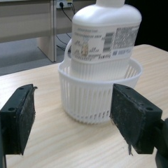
Q1. Is pixel (x=1, y=47) less than 1 m from the camera? Yes or no?
A1. no

Q2. Is pixel (x=124, y=28) less than 0.3 m out from the lens? Yes or no?
A2. yes

Q3. depth check: the basket at (x=99, y=87) vs pixel (x=136, y=105), which is farther
Tell me briefly.
A3. Looks like the basket at (x=99, y=87).

Q4. Is pixel (x=139, y=105) nearer to the camera than pixel (x=153, y=52), or the other way round? Answer in a sentence.
A4. Pixel (x=139, y=105) is the nearer one.

Q5. So how far away from us is pixel (x=20, y=84) in this picture? Tell me briefly.
A5. Close to 0.353 m.

Q6. Give an estimate of the distance between the basket at (x=99, y=87) and pixel (x=153, y=52). Tell me briefly.
A6. Best guess: 0.441 m.

